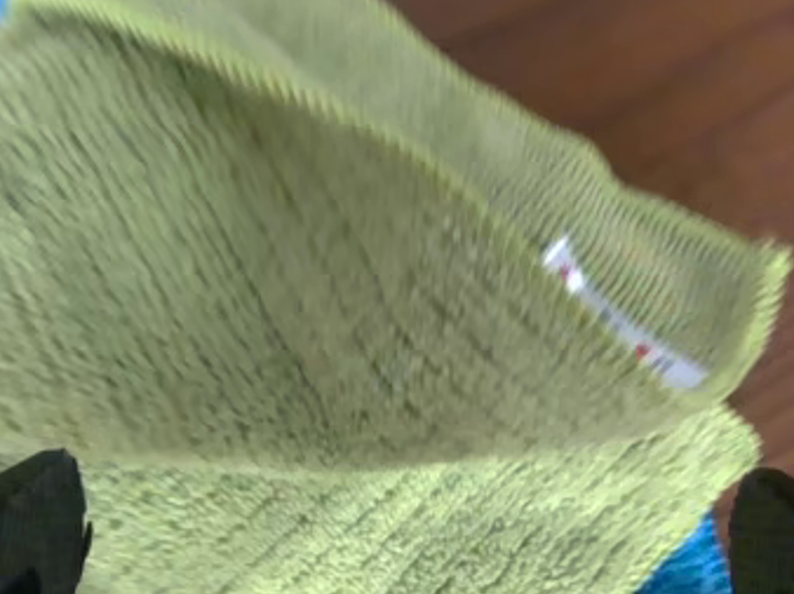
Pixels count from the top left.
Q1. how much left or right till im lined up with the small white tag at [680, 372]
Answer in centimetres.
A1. 4.9 centimetres right

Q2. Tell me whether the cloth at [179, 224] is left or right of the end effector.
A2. Left

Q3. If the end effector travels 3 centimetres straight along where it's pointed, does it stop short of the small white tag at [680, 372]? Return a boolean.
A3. True

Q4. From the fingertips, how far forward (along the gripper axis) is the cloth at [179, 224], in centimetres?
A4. Roughly 5.2 centimetres

